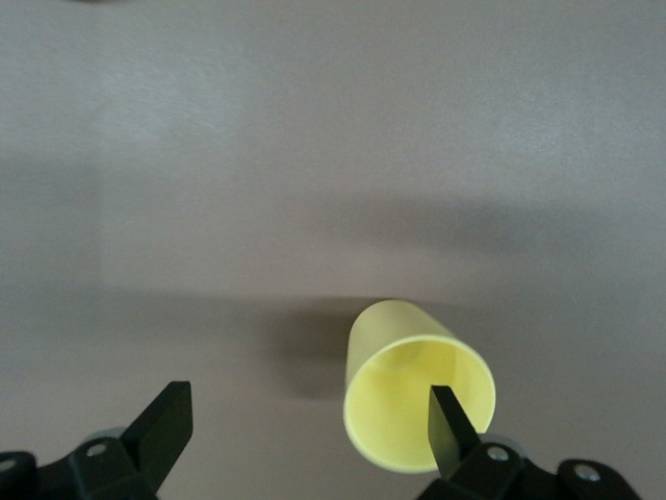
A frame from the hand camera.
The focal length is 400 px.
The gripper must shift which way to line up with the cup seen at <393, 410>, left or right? right
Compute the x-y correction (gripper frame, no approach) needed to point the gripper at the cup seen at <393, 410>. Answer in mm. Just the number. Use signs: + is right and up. 45, -39
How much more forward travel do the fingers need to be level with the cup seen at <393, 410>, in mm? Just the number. 75
